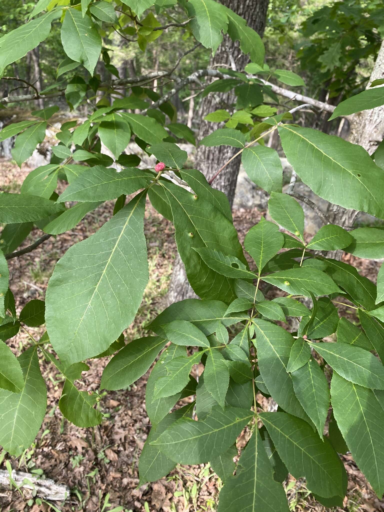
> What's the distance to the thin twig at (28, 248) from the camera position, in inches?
18.5
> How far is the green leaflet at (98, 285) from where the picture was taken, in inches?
11.1
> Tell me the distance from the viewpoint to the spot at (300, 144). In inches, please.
13.4
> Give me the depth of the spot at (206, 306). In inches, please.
12.7
